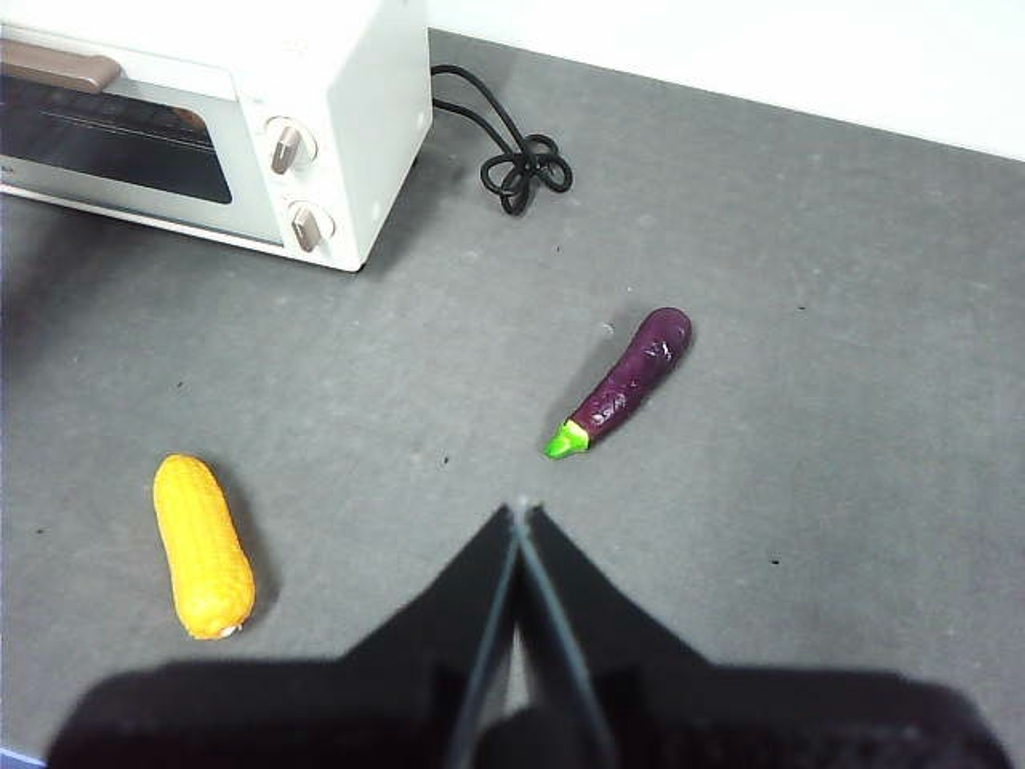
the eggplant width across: 0.03 m.
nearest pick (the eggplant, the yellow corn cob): The yellow corn cob.
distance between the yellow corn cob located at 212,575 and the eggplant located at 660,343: 0.35 m.
